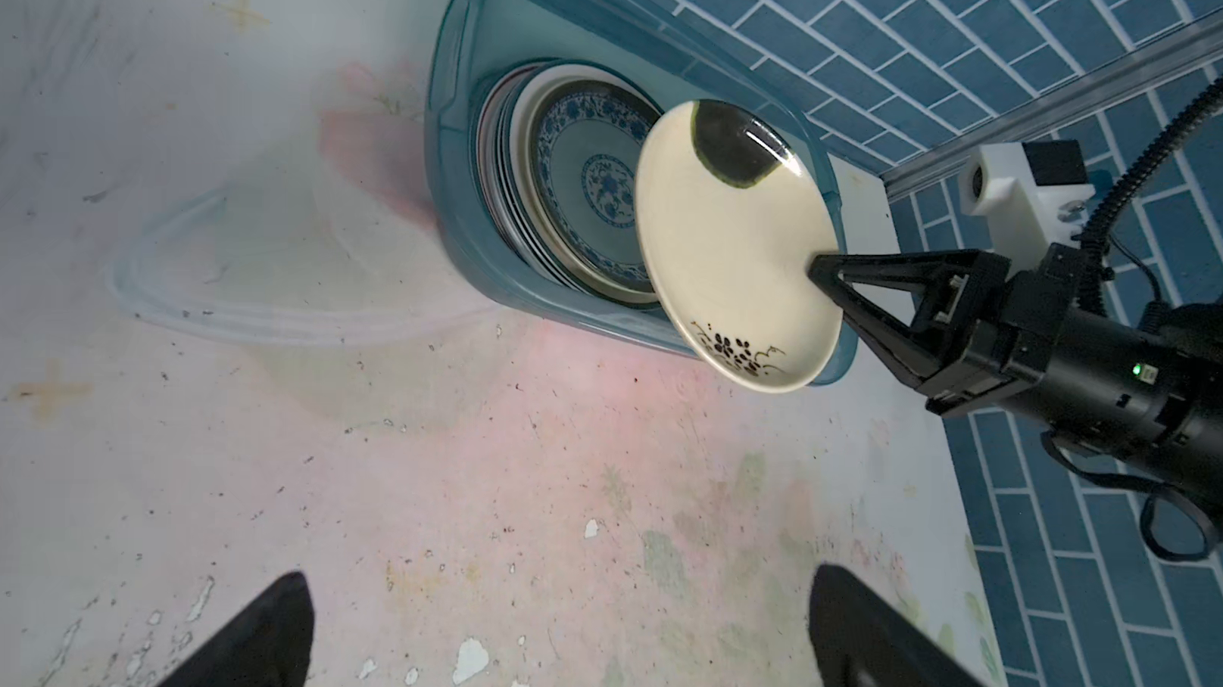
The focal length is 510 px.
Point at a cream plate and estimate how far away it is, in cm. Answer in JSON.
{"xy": [732, 219], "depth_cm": 30.1}
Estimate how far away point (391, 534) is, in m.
0.270
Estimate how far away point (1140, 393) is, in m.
0.211
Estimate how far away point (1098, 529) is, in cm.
55.5
